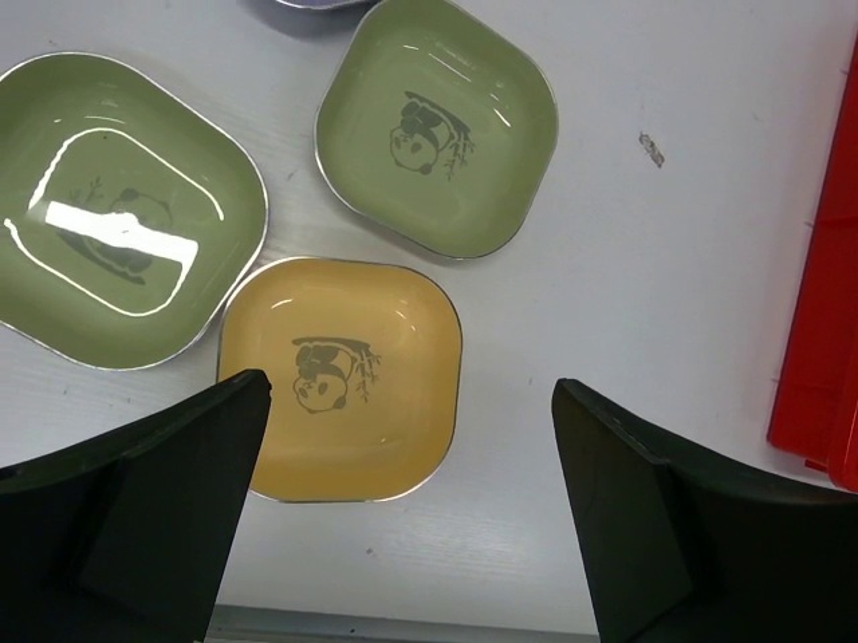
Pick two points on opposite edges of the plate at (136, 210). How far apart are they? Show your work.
True size ≈ 15.4 cm
Edge pixels: (133, 70), (133, 367)
Apparent size = 367 - 70 = 297 px
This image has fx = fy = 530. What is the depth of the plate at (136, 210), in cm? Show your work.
Depth = focal length * true size / apparent size = 530 * 15.4 / 297 = 27.5 cm
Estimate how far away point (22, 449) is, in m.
0.287
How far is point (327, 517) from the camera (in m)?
0.344
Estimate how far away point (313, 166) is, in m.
0.330
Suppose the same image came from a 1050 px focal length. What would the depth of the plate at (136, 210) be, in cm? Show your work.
Depth = focal length * true size / apparent size = 1050 * 15.4 / 297 = 54.4 cm
